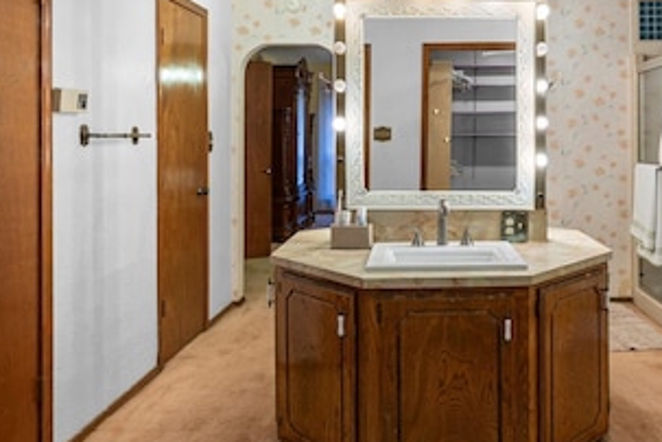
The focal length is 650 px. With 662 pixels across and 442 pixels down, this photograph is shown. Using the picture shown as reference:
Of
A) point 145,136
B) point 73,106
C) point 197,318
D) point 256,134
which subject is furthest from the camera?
point 256,134

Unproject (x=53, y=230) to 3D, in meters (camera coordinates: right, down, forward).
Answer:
(-1.04, 0.02, 2.76)

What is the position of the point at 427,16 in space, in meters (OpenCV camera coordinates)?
(0.45, -0.95, 2.89)

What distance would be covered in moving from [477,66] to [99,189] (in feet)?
5.82

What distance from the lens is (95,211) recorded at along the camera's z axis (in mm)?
3067

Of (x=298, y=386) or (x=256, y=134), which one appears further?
(x=256, y=134)

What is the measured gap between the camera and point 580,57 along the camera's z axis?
442 cm

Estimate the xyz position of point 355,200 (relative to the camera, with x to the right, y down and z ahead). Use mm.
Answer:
(125, -106, 3042)

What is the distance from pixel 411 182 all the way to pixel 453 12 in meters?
0.81

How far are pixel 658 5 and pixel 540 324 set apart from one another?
129 inches

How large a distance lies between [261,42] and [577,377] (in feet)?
11.0

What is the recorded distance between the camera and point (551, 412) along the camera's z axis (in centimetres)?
231

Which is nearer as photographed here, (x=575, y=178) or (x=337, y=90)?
(x=337, y=90)

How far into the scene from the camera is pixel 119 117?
3242 millimetres

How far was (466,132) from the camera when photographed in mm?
2942

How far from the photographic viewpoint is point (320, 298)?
2403mm

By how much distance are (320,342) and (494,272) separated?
67 centimetres

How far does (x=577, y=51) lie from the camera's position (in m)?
4.41

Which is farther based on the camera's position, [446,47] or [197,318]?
[197,318]

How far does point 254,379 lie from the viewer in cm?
364

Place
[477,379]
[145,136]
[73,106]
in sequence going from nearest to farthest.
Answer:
1. [477,379]
2. [73,106]
3. [145,136]

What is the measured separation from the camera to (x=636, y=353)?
3.65 m

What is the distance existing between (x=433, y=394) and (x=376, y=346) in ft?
0.83
